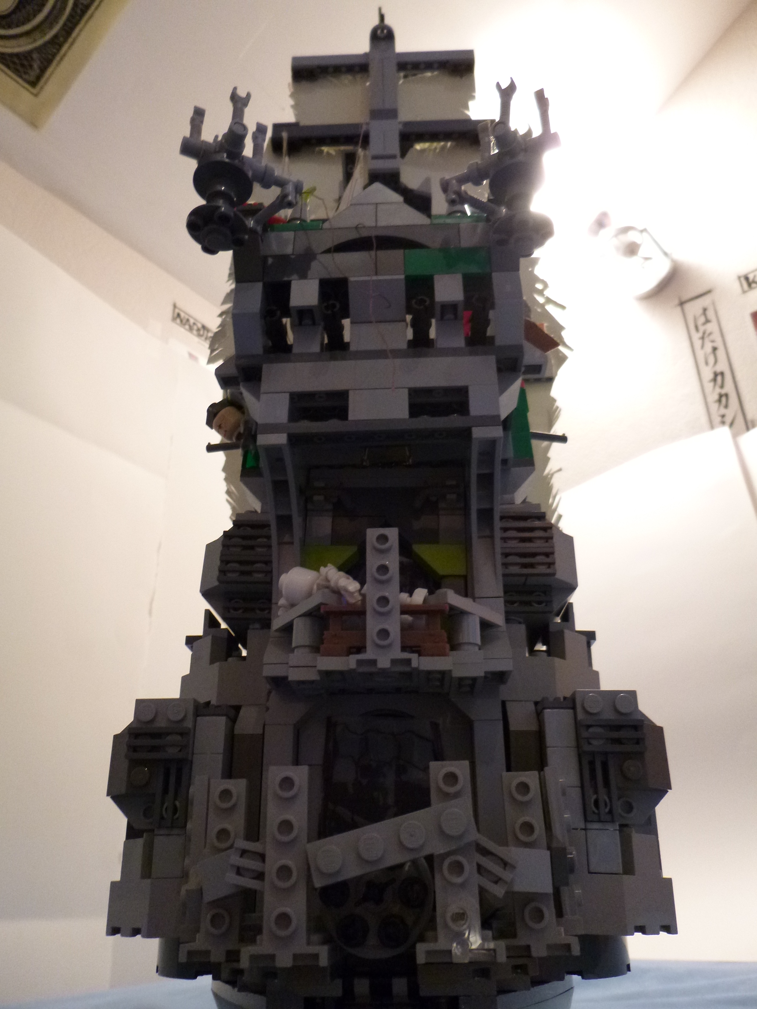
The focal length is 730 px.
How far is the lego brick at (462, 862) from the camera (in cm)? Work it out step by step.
Edges: (450, 761), (460, 959)
Actual size ~ 3.9 cm
Size in pixels = sqrt((460 - 450)**2 + (959 - 761)**2) = 198 px
Distance = focal length * actual size / size in pixels = 730 * 3.9 / 198 = 14.4 cm
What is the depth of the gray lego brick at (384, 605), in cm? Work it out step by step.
Edges: (380, 528), (383, 667)
Actual size ~ 3.4 cm
Size in pixels = sqrt((383 - 380)**2 + (667 - 528)**2) = 139 px
Distance = focal length * actual size / size in pixels = 730 * 3.4 / 139 = 17.9 cm
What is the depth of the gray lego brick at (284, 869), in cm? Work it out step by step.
Edges: (285, 765), (284, 949)
Actual size ~ 3.7 cm
Size in pixels = sqrt((285 - 284)**2 + (949 - 765)**2) = 184 px
Distance = focal length * actual size / size in pixels = 730 * 3.7 / 184 = 14.7 cm
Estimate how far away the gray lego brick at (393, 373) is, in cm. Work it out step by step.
Edges: (262, 378), (496, 369)
Actual size ~ 6.5 cm
Size in pixels = sqrt((496 - 262)**2 + (378 - 369)**2) = 234 px
Distance = focal length * actual size / size in pixels = 730 * 6.5 / 234 = 20.3 cm
